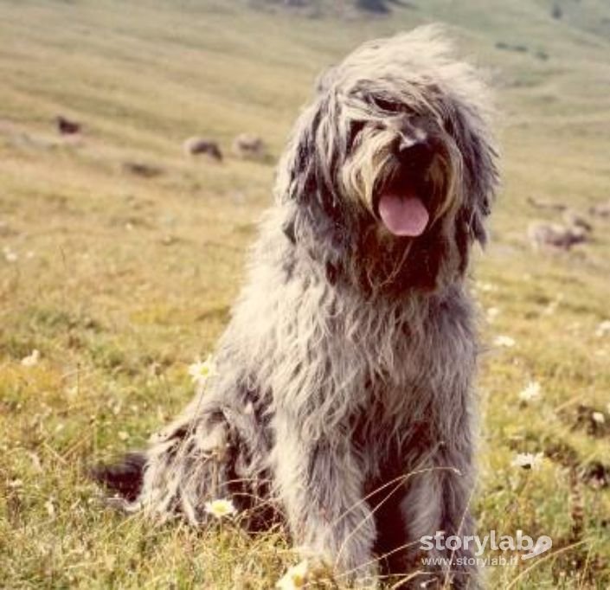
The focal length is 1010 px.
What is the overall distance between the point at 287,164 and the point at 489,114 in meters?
1.13

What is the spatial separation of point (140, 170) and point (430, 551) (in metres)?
34.1

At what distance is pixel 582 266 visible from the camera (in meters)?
37.0

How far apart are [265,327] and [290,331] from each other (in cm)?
21

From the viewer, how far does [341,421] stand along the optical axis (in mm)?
5184

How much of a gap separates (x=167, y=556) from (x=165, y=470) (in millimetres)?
1472

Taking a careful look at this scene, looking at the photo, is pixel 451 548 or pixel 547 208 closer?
pixel 451 548

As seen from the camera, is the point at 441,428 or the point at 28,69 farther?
the point at 28,69

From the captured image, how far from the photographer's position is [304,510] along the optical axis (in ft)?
16.9

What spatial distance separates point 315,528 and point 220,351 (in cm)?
142

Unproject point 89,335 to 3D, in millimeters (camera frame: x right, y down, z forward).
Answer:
(-2064, 385, 9703)

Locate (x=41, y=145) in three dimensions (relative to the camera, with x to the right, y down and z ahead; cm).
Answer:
(-1005, -571, 3872)

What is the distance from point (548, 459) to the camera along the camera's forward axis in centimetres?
589

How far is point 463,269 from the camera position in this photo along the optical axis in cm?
518

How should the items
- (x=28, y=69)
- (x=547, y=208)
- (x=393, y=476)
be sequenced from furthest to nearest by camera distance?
(x=28, y=69) → (x=547, y=208) → (x=393, y=476)

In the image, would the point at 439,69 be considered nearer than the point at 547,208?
Yes

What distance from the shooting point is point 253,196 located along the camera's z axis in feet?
127

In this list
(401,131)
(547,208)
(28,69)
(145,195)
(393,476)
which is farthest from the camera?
(28,69)

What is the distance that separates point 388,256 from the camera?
4.95m

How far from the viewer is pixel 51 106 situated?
2290 inches

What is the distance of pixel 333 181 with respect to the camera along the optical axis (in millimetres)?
4973

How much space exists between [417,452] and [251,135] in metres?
58.5

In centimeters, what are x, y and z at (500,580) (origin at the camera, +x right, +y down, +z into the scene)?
(98, 142, 506)
